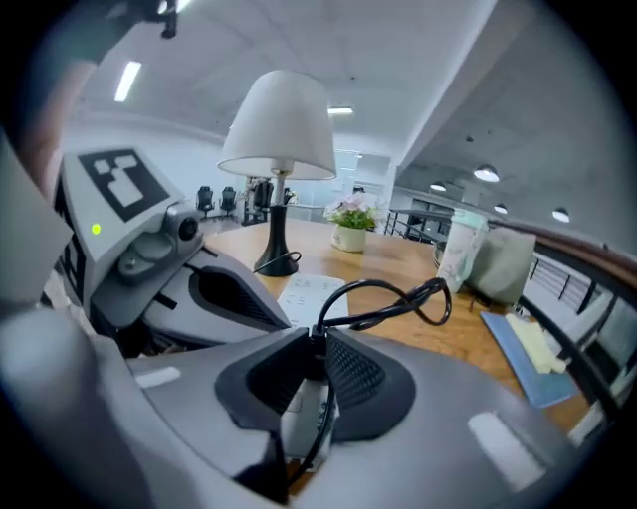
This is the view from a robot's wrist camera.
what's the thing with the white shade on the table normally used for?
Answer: It's a lamp, used to light up a desk or room.
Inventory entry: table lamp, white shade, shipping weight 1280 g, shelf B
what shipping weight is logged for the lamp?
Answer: The lamp's logged shipping weight is 1280 g.
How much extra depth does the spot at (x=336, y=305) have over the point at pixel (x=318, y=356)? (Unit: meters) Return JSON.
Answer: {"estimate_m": 0.08}
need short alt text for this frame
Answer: A robot gripper with a looped black cable over a wooden table holding a lamp and a small pot of flowers.
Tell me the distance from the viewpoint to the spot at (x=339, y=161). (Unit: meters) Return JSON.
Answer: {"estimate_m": 3.52}
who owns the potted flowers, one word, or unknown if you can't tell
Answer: Unknown
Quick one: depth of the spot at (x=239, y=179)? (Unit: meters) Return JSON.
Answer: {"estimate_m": 4.70}
